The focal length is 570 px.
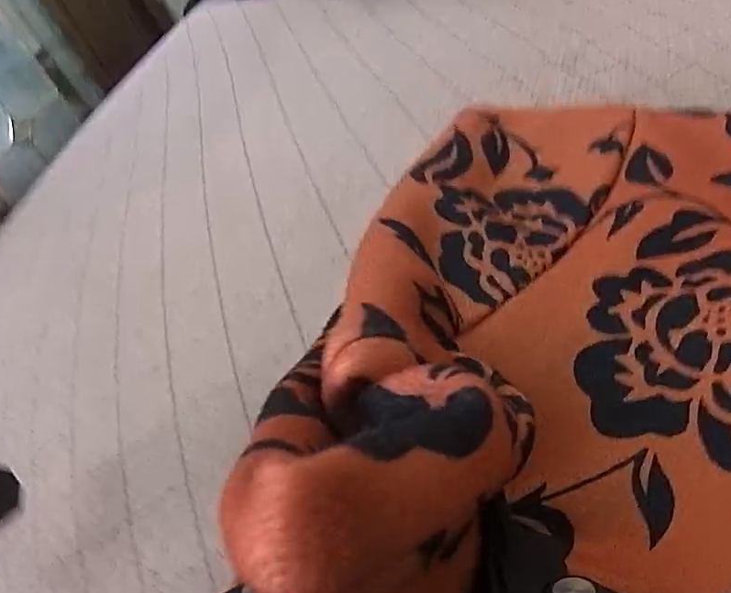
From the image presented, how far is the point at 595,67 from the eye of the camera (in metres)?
0.300

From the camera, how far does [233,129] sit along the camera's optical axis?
0.402 meters

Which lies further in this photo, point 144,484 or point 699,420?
point 144,484

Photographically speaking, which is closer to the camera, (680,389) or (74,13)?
(680,389)

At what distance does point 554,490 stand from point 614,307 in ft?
0.222

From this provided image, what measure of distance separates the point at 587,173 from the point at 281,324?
0.485ft

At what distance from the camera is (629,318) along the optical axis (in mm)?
171

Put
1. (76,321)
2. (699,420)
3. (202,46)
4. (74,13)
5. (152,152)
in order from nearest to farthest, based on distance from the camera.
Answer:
(699,420) → (76,321) → (152,152) → (202,46) → (74,13)

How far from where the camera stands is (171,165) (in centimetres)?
40.3

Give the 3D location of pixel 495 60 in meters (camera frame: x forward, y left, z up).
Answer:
(0.339, -0.082, 0.156)

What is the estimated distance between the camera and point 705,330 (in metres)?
0.158

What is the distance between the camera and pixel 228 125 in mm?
411

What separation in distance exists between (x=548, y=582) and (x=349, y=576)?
0.035 m

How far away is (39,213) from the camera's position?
472 millimetres

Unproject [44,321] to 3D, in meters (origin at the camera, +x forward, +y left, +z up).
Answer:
(0.339, 0.219, -0.013)

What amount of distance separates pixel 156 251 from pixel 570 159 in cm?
24.4

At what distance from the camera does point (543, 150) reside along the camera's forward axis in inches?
9.17

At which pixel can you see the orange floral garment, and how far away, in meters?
(720, 348), 0.151 meters
